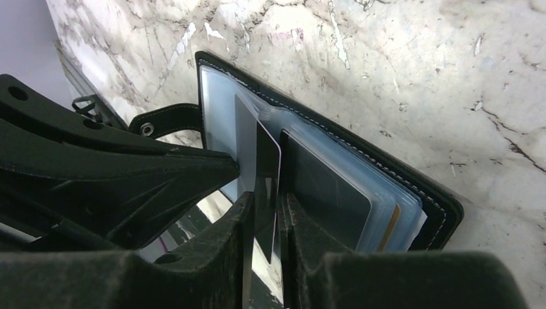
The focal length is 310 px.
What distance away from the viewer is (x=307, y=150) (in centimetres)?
12.7

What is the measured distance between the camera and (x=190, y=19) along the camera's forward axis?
0.603 ft

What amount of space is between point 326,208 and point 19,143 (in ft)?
0.421

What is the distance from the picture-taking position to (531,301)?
9.1 cm

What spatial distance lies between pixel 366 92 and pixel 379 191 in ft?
0.116

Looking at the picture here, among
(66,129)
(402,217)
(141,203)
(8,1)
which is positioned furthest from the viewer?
(8,1)

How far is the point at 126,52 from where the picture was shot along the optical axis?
0.967ft

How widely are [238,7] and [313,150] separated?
3.09 inches

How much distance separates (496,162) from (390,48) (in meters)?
0.046

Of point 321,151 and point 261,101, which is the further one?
point 261,101

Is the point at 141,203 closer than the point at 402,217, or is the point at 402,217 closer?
the point at 402,217

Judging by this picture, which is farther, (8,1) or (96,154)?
(8,1)

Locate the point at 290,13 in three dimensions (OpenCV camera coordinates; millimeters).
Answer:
(7, -56, 123)

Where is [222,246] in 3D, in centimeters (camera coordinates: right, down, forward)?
(-1.3, 2.4, 8.2)

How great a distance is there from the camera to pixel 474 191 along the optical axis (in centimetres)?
9.3

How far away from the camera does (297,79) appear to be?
13.4cm

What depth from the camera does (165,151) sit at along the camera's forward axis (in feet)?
0.572

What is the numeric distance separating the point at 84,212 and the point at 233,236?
106mm

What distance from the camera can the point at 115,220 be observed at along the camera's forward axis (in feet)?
0.553

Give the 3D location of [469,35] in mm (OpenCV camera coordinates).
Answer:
(52, -31, 79)

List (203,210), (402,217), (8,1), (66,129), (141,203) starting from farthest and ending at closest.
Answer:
(8,1) > (203,210) > (141,203) > (66,129) > (402,217)

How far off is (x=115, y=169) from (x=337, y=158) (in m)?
0.106

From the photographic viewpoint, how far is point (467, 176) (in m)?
0.093
